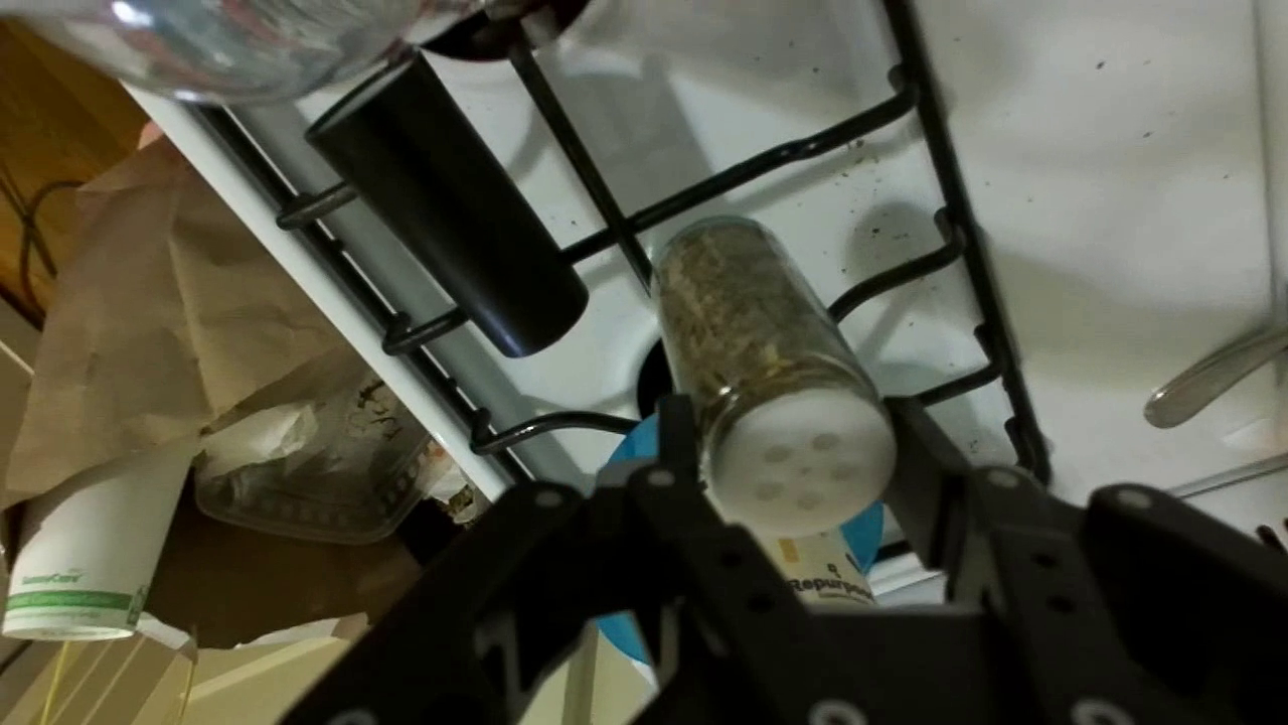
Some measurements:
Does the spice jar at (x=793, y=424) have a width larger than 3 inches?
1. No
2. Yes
1.

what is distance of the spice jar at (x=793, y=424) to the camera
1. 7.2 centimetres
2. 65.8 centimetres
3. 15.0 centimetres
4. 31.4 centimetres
3.

